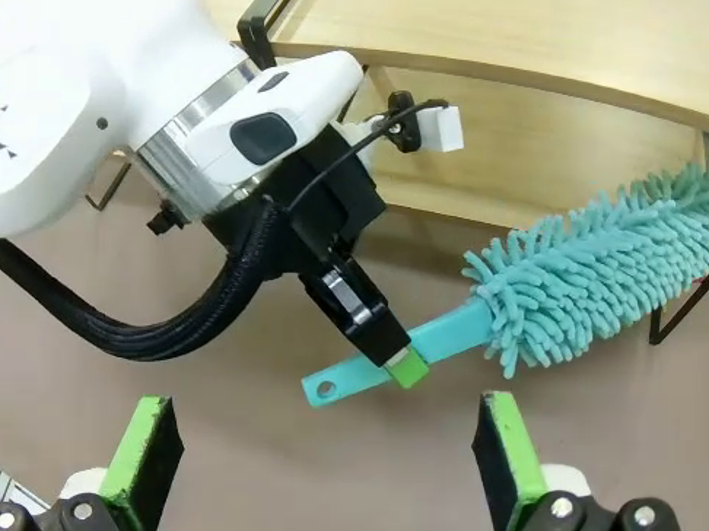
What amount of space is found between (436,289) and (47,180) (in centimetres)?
47.8

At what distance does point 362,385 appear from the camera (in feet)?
1.138

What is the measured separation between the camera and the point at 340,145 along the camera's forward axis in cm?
27.1

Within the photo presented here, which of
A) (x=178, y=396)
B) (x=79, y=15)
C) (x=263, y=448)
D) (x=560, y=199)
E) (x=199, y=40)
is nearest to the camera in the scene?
(x=79, y=15)

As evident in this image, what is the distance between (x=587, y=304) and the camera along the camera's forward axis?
0.358 m

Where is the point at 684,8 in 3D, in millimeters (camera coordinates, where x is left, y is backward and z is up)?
(-265, -322, 201)

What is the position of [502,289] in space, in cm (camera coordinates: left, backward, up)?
(-10.5, -36.1, -1.7)

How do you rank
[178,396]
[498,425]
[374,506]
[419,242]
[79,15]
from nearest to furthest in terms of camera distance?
[498,425], [79,15], [374,506], [178,396], [419,242]

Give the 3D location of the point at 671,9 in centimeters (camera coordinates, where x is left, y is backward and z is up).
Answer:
(-25.1, -32.3, 19.7)

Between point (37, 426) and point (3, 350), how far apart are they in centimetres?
15.0

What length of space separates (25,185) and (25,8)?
88mm

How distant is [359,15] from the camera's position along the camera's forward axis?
35.3 centimetres

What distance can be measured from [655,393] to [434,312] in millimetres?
279

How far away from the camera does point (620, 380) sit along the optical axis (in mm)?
531

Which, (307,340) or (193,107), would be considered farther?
(307,340)

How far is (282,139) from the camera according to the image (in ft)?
0.738

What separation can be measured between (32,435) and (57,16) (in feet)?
1.997

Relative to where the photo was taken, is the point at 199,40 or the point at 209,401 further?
the point at 209,401

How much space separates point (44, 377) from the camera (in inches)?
25.04

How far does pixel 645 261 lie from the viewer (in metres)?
0.362

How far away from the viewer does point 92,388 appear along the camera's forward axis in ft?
2.031

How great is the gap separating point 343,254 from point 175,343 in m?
0.104

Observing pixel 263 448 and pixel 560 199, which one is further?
pixel 263 448
